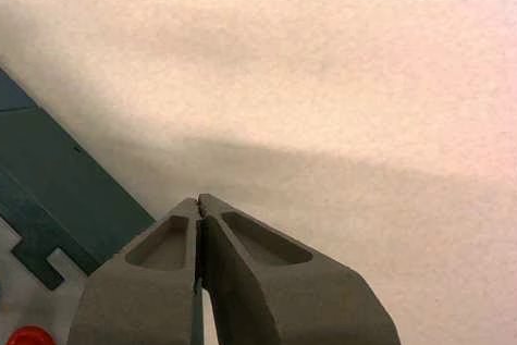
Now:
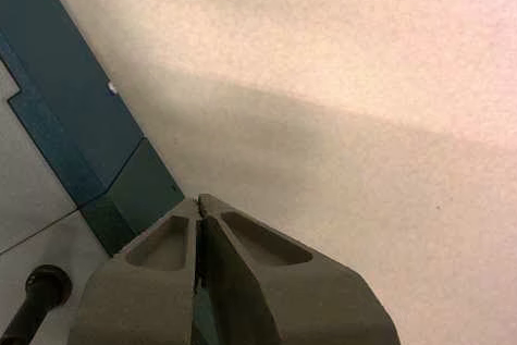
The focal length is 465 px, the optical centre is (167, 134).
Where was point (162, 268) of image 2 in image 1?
on the gripper
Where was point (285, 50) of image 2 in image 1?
[127, 103]
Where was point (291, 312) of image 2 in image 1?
on the gripper
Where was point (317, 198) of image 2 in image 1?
hidden
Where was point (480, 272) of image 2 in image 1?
hidden
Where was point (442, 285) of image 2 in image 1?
hidden
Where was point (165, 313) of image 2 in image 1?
on the gripper
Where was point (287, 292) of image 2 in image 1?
on the gripper
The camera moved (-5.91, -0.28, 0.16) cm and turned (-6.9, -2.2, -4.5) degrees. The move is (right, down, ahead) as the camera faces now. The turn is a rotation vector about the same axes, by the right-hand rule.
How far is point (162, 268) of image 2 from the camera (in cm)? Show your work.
Match in image 1: it moves with the camera, so can't triangulate
Estimated depth ≈ 8.9 cm
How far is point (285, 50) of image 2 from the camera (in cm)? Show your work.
Match in image 1: (127, 103)
Lens distortion: small
With the camera's turn undone = (127, 103) rotated by (6.9, 2.2, 4.5) degrees = (149, 44)
Parallax in x = 149 - 285 = -136 px
Pixels from centre = 149 - 167 = -18 px
Depth = (focal length × move right - pixels from centre × move ahead) / parallax = (465 × (-5.91) - (-18) × 0.16) / (-136) = (-2748.15 - (-2.88)) / (-136) = -2745.27 / (-136) = 20.2 cm
